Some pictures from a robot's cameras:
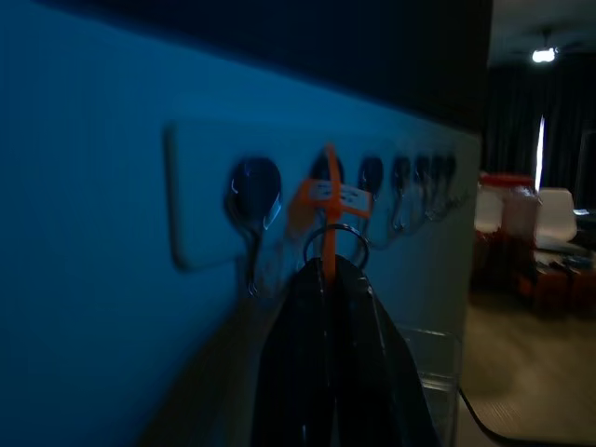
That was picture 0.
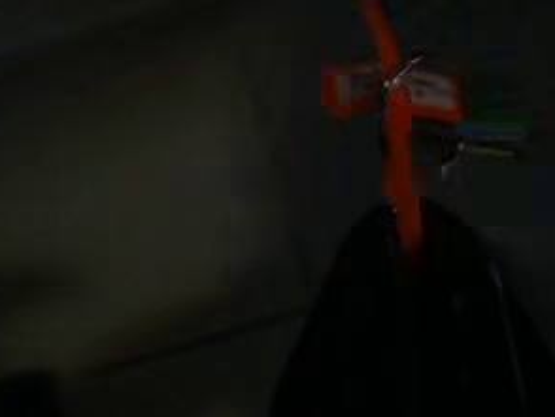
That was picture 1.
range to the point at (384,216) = 10.3 cm
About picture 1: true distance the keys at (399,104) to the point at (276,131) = 47.9 cm
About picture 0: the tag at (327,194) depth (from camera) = 11.9 cm
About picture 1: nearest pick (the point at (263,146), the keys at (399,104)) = The keys at (399,104)
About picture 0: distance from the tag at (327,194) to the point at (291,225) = 1.7 cm
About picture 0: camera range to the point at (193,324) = 9.1 cm
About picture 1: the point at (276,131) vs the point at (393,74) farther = The point at (276,131)
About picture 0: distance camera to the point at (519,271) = 79.9 cm
